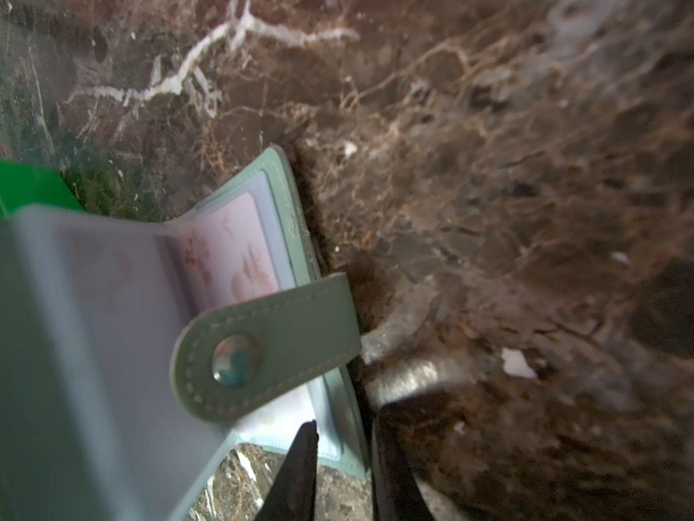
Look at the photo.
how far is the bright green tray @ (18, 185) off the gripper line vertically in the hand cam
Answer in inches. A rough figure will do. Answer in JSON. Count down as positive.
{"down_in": -2}
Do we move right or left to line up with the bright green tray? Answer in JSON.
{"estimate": "left"}
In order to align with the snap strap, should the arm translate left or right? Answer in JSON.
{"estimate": "left"}
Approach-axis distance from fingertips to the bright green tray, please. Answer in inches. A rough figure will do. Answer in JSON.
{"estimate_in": 5}
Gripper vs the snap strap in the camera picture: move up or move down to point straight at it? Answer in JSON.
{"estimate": "up"}
